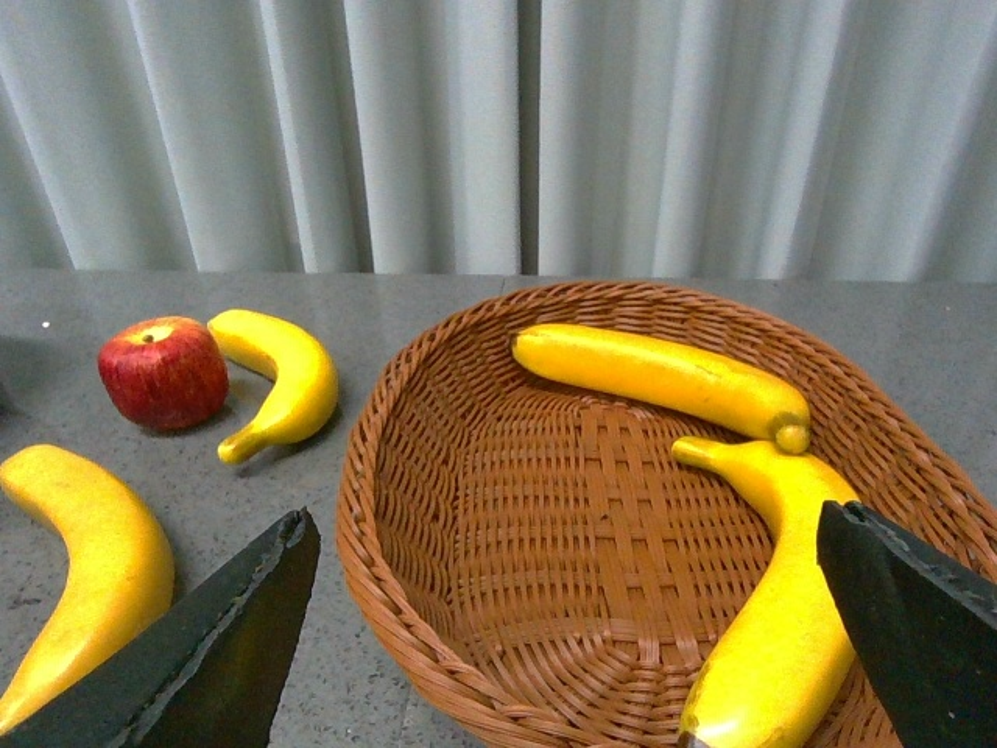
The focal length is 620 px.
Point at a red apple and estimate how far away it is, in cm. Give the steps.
Pixel: (164, 374)
Endpoints: (147, 322), (182, 427)
Apparent size = sqrt((182 - 147)^2 + (427 - 322)^2) = 111 px
Real size ≈ 6.8 cm
Depth = focal length * real size / apparent size = 620 * 6.8 / 111 = 38.0 cm
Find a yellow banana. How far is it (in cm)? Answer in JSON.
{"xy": [119, 583], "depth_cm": 24.4}
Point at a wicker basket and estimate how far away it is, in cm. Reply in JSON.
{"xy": [549, 572], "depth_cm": 27.7}
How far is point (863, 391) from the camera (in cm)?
30.7
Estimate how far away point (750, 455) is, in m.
0.315
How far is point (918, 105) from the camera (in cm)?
54.9
